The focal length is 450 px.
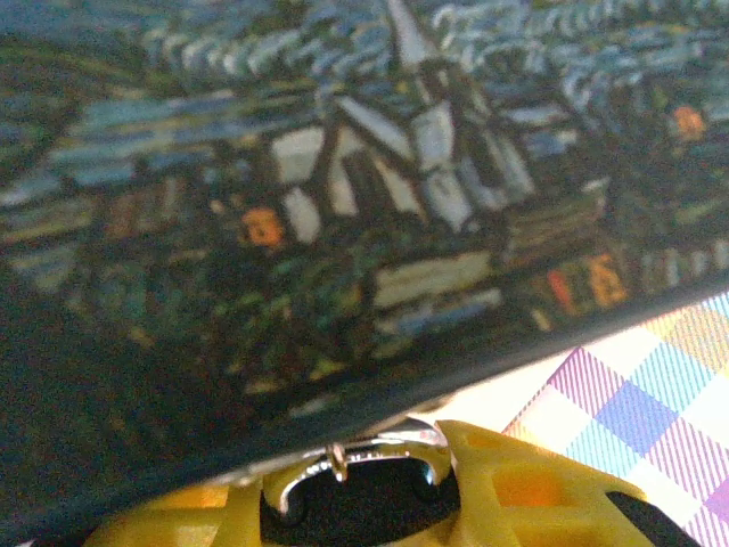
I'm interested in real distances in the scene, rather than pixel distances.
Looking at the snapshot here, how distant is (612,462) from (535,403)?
5.71 inches

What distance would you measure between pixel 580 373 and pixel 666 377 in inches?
5.07

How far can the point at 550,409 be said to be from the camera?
791 millimetres

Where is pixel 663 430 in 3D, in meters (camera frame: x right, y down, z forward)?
(0.482, 0.245, 0.697)

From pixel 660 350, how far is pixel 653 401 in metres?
0.088

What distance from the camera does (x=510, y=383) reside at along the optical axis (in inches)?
25.77

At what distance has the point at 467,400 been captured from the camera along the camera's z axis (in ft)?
1.930

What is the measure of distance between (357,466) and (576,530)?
0.103 ft

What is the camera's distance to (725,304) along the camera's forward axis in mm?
726

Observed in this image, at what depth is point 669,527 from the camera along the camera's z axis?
5.5 centimetres

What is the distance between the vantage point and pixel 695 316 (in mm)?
740

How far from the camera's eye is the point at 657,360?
741mm

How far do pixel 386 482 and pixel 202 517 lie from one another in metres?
0.026

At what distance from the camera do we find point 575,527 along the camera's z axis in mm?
57

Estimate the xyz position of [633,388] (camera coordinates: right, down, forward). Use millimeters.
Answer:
(462, 189, 741)

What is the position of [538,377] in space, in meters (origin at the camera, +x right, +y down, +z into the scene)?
(0.290, 0.165, 0.716)

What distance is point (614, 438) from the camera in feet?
2.377
